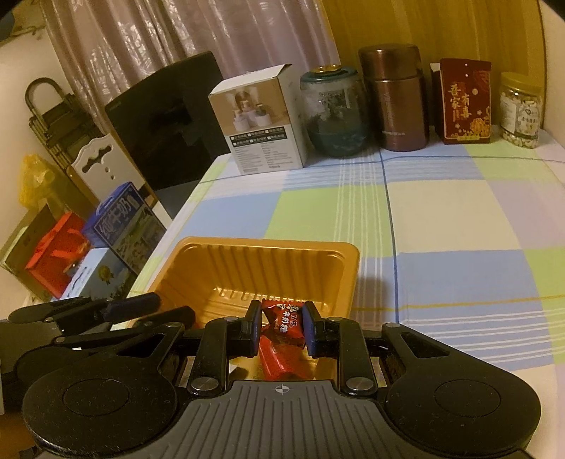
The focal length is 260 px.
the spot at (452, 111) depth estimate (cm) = 35.2
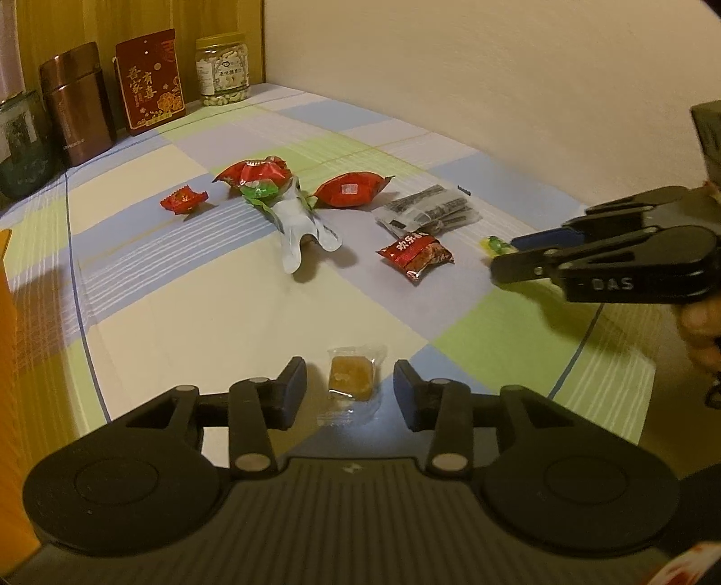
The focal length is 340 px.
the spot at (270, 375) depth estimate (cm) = 17.1
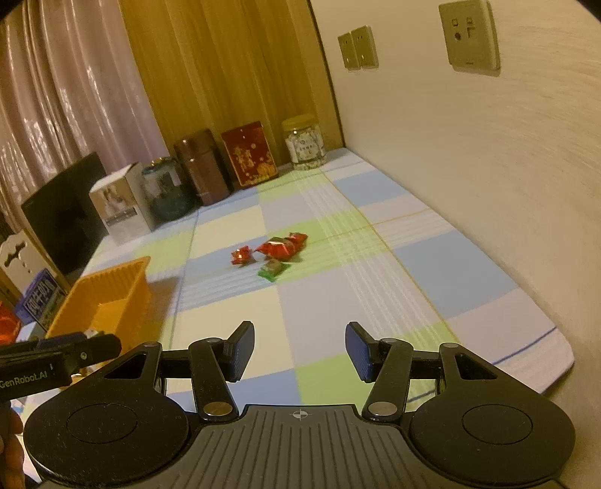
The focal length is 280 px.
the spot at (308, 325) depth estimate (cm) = 33.7
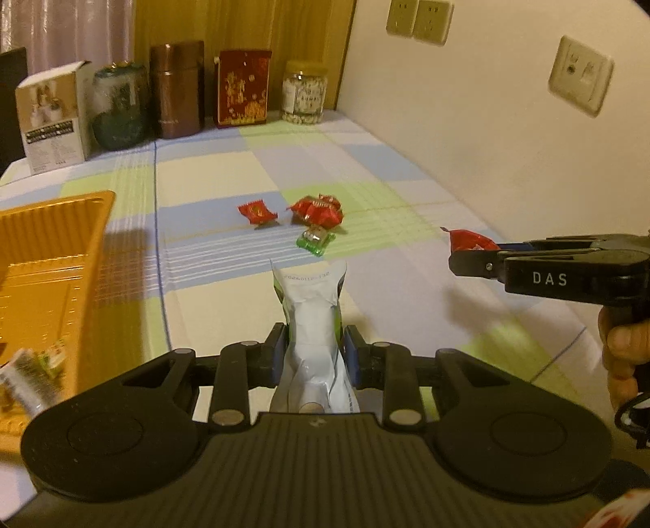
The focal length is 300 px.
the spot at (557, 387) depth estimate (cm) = 22.9
